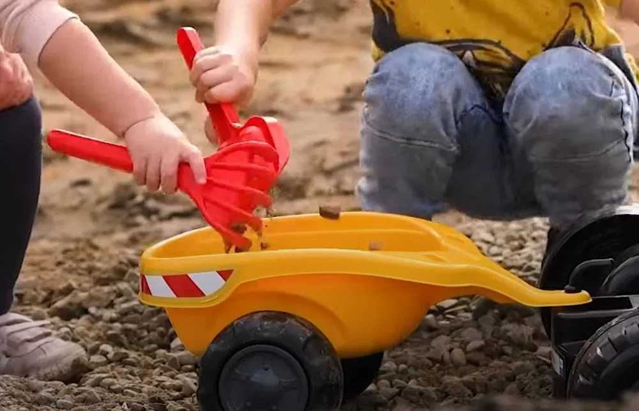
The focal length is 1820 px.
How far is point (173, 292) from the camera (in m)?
1.91
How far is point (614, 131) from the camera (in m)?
2.25
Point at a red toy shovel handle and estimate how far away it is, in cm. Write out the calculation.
Position in the image: (215, 110)
Edge pixels: (182, 27), (230, 137)
Size in the image = √((230 − 182)² + (137 − 27)²) = 120 px
Actual size ≈ 13.7 cm
Distance from the camera = focal length × actual size ÷ size in the image = 1820 × 13.7 ÷ 120 = 207.8 cm
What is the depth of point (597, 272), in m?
2.02
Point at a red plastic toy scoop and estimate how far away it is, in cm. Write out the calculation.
Position in the image: (225, 167)
Edge pixels: (52, 131), (275, 179)
Size in the image = √((275 − 52)² + (179 − 131)²) = 228 px
Actual size ≈ 24.7 cm
Distance from the camera = focal length × actual size ÷ size in the image = 1820 × 24.7 ÷ 228 = 197.2 cm
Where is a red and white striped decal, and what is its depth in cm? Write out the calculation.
Position in the image: (184, 284)
Edge pixels: (140, 288), (228, 278)
Size in the image = √((228 − 140)² + (288 − 278)²) = 89 px
Actual size ≈ 9.3 cm
Distance from the camera = focal length × actual size ÷ size in the image = 1820 × 9.3 ÷ 89 = 190.2 cm
